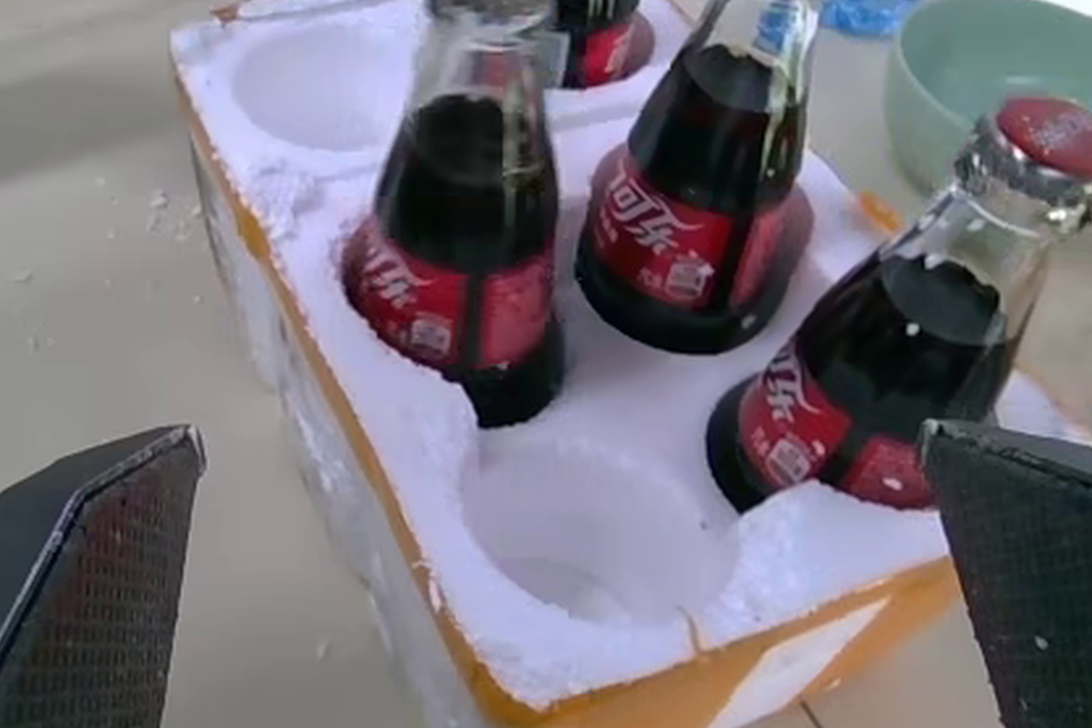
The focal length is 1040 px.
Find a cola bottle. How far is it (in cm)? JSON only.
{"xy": [910, 341], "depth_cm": 22.3}
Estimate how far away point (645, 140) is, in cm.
27.8
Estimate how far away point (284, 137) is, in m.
0.34
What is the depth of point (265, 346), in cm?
33.8
